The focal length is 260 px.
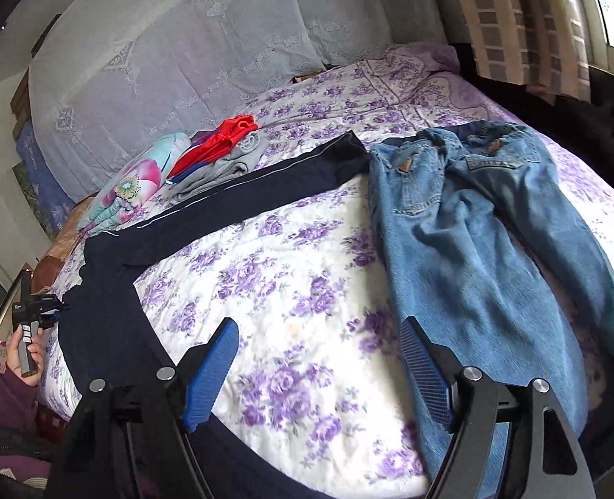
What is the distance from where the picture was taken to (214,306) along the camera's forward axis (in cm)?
27.9

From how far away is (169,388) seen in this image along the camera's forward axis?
0.064 meters

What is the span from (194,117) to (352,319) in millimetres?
1003

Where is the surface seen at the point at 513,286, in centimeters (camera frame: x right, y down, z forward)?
(15.2, 2.7, 14.8)

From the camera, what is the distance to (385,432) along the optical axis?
131 mm

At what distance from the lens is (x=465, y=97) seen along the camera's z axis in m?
0.447

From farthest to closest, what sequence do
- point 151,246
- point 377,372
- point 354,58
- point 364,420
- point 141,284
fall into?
point 354,58
point 151,246
point 141,284
point 377,372
point 364,420

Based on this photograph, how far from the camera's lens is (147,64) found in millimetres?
679

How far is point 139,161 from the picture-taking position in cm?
74.8

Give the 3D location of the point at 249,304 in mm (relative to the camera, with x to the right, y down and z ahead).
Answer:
(-60, 56, 262)

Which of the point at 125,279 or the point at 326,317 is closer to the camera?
the point at 326,317

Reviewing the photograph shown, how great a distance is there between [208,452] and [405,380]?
0.529ft

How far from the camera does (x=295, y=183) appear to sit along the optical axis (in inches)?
16.76

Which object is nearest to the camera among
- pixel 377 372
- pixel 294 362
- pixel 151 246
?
pixel 377 372

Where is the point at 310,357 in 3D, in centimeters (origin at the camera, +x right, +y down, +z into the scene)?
(0.2, 8.4, 19.3)

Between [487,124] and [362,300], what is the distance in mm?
350

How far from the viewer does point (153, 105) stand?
80.4cm

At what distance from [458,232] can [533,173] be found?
12.2 centimetres

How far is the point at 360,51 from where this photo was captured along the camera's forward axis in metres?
0.637

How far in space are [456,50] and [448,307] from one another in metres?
0.776

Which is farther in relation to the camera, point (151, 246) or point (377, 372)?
point (151, 246)

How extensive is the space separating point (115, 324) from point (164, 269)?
12.5 centimetres

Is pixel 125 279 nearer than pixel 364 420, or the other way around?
pixel 364 420
